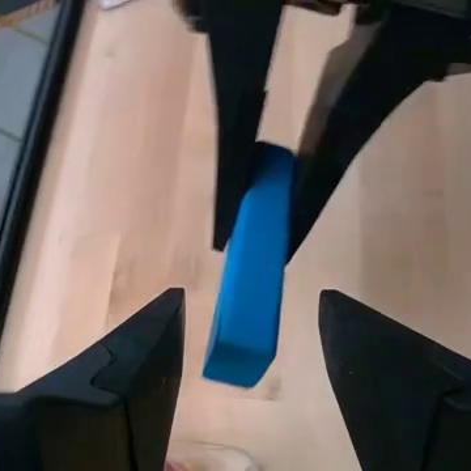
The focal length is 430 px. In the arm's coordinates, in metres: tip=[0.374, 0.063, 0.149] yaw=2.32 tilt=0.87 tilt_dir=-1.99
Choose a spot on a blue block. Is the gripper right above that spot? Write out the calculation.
Blue block: at (246, 318)
Where the gripper would land: (256, 313)
Error right in the picture: about 0.002 m
Error up in the picture: about -0.005 m
Picture right, in the arm's axes = (cos(yaw), sin(yaw)) = (cos(2.32), sin(2.32)) = (-0.681, 0.732)
Picture up, in the arm's axes = (-sin(yaw), cos(yaw)) = (-0.732, -0.681)
Move = error right * picture right + error up * picture up = 0.002 * (-0.681, 0.732) + (-0.005) * (-0.732, -0.681) = (0.002, 0.005) m
New position = tip + move = (0.374, 0.063) + (0.002, 0.005) = (0.376, 0.068) m
Distance to move = sqrt(0.002^2 + 0.005^2) = 0.005 m
Lined up (within 0.02 m)? 0.005 < 0.02, so yes
